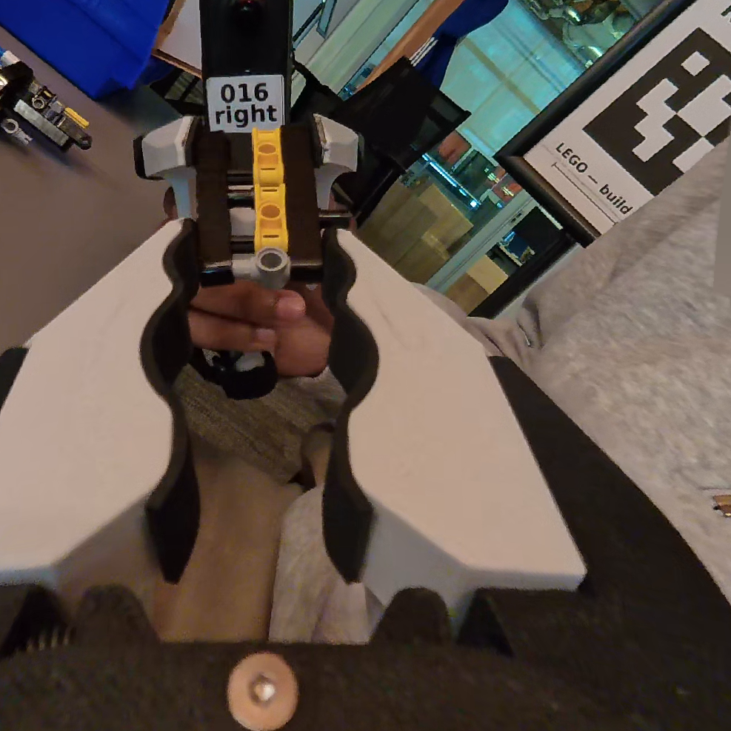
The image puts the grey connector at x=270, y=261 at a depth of 13.6 centimeters.
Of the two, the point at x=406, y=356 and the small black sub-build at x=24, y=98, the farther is the small black sub-build at x=24, y=98.
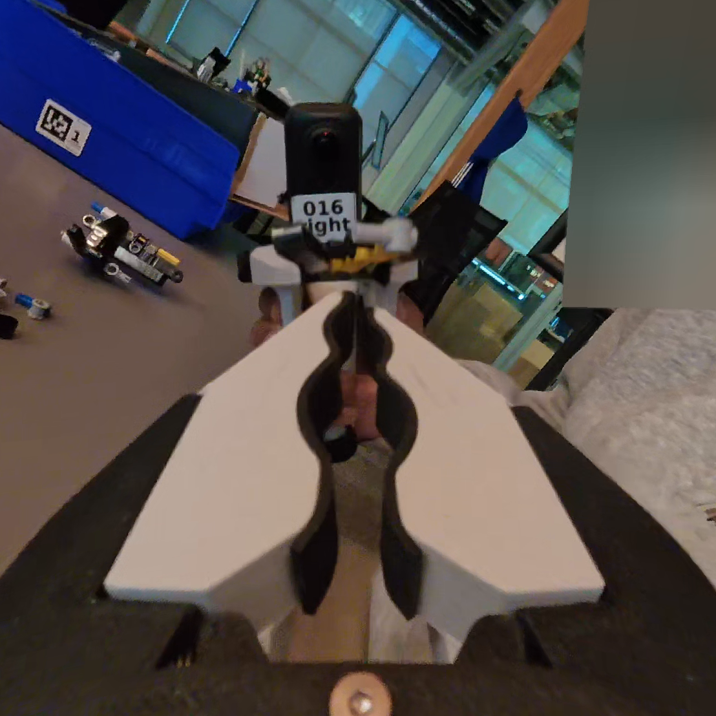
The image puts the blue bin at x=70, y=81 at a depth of 44.3 centimeters.
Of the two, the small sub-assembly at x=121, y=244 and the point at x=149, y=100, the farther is the point at x=149, y=100.
